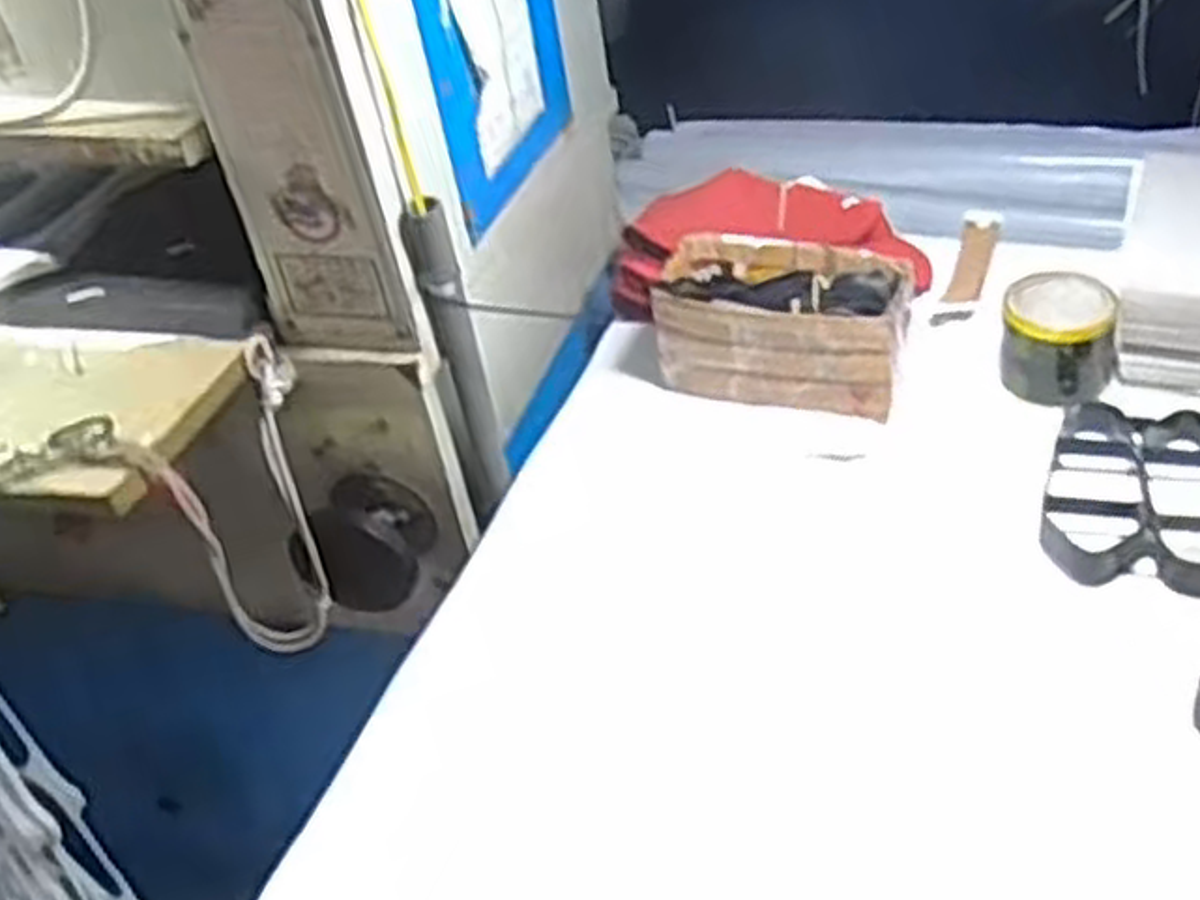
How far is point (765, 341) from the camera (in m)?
1.003
